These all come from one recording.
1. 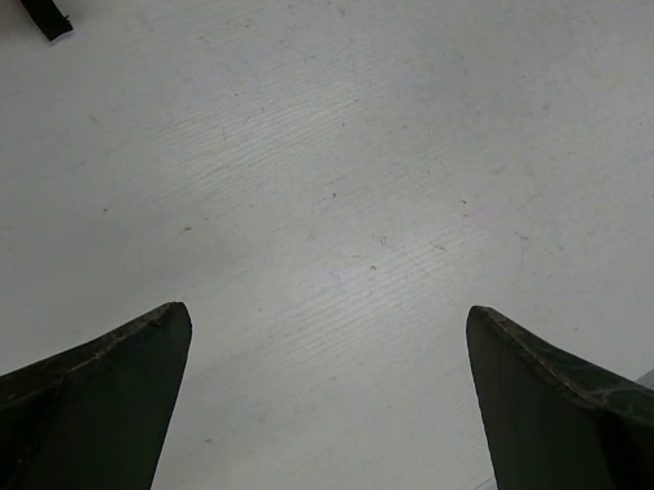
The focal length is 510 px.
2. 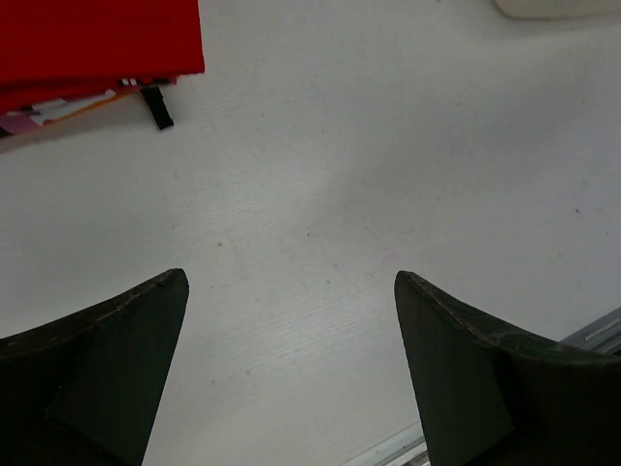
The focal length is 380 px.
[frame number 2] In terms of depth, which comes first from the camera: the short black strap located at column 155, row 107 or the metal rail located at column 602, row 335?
In the comparison between the short black strap located at column 155, row 107 and the metal rail located at column 602, row 335, the closer to the camera is the short black strap.

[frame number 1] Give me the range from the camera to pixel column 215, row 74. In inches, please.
Relative to the camera, pixel column 215, row 74 sits at a depth of 12.4 inches.

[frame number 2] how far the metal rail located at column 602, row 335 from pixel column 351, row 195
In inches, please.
The real-world distance between the metal rail located at column 602, row 335 and pixel column 351, row 195 is approximately 16.6 inches.

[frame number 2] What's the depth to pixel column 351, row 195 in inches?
Pixel column 351, row 195 appears at a camera distance of 17.1 inches.

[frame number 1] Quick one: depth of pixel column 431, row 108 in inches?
The camera sees pixel column 431, row 108 at a depth of 13.8 inches.

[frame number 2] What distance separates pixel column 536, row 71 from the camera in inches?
Measured from the camera, pixel column 536, row 71 is 21.0 inches away.

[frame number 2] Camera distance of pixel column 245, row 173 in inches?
The z-distance from the camera to pixel column 245, row 173 is 15.7 inches.

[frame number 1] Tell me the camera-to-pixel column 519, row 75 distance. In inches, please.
Seen from the camera, pixel column 519, row 75 lies at a depth of 14.4 inches.

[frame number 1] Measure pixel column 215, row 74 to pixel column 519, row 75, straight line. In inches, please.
distance from pixel column 215, row 74 to pixel column 519, row 75 is roughly 8.4 inches

